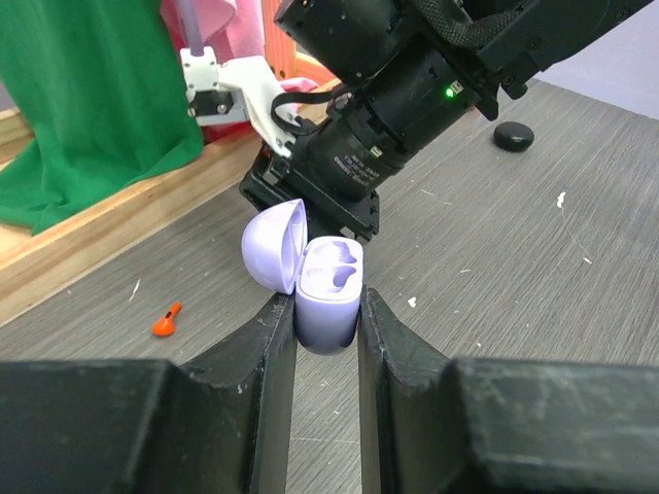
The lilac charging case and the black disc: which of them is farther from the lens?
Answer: The black disc
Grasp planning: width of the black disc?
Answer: 4.8 centimeters
